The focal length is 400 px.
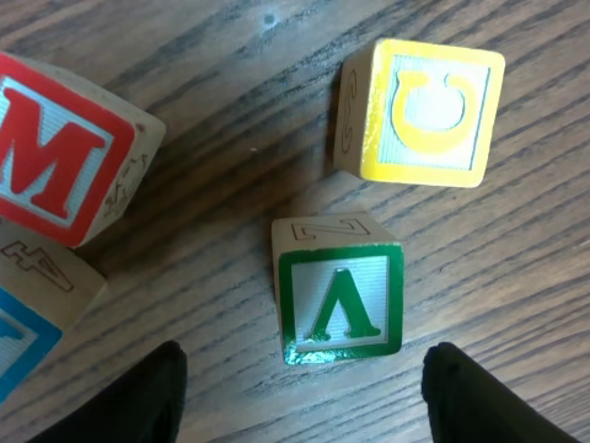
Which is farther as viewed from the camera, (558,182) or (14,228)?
(558,182)

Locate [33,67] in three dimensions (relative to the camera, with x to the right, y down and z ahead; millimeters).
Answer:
(-51, -30, 79)

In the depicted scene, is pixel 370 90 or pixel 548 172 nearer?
pixel 370 90

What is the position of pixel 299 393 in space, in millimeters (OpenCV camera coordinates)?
(2, 58, 134)

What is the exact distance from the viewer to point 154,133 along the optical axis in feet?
0.320

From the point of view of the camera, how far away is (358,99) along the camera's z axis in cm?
9.2

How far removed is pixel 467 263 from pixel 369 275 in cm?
5.2

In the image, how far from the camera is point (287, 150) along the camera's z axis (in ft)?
0.374

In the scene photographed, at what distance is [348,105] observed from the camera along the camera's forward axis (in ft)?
0.325

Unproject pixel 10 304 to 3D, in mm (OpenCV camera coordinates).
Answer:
(-62, 18, 88)

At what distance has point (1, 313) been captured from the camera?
88 mm

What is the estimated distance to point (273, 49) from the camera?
0.107 metres

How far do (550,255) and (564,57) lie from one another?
2.44 inches

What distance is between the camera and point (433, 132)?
0.086 metres

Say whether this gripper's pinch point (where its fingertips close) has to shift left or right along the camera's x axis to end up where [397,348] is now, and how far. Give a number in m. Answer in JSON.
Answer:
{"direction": "right", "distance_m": 0.025}

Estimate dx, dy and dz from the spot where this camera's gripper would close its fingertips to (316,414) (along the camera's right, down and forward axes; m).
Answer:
(0.007, 0.032, 0.042)

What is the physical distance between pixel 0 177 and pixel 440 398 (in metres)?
0.103

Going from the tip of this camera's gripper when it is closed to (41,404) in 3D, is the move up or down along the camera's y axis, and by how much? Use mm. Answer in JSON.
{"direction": "down", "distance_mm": 24}

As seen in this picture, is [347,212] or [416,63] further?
[347,212]

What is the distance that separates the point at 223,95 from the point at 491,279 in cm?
10.2

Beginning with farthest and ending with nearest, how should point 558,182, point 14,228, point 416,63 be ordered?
point 558,182
point 14,228
point 416,63

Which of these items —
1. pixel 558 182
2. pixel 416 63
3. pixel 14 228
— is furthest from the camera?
pixel 558 182

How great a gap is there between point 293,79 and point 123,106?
44mm

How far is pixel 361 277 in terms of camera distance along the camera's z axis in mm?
94

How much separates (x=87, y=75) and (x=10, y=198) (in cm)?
4.1

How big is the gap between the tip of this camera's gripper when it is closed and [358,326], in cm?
1.7

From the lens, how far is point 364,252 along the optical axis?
93 millimetres
